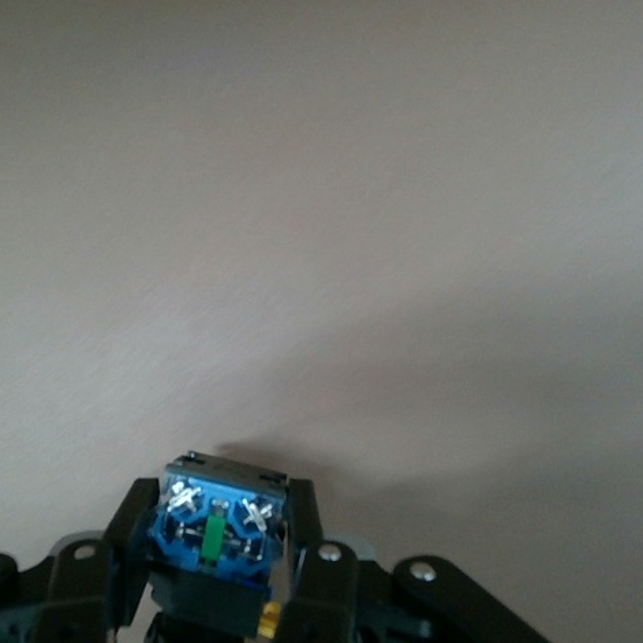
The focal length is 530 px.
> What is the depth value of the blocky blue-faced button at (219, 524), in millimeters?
139 millimetres
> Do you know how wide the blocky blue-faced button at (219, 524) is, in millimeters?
33 millimetres
